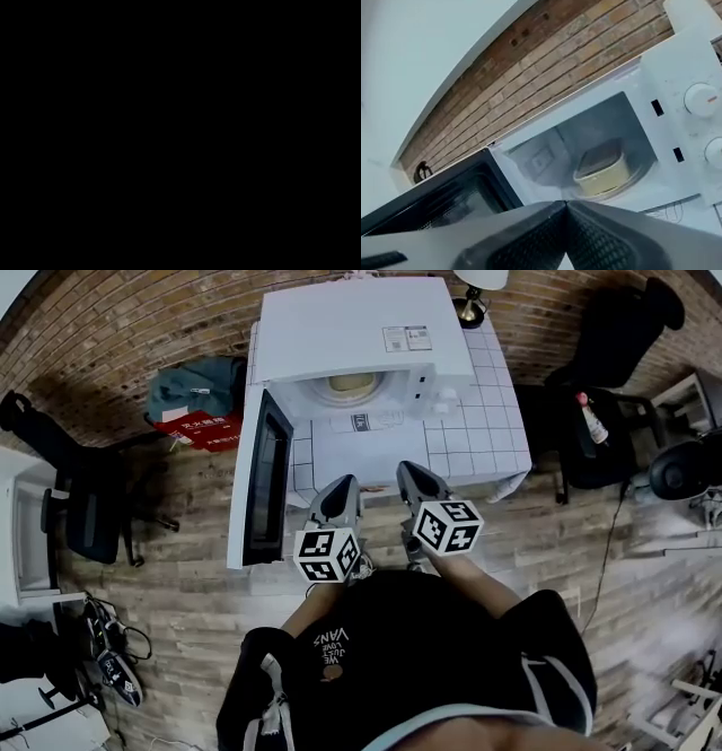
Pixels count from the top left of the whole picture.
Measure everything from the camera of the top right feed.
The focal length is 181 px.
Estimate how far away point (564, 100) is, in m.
0.283
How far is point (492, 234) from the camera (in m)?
0.063
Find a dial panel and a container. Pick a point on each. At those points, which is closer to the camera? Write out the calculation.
Dial panel: pixel (700, 130), depth ≈ 19.2 cm
Container: pixel (603, 168), depth ≈ 33.6 cm
Depths: 19.2 < 33.6
Closer to the camera: dial panel
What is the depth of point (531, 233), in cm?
7.2
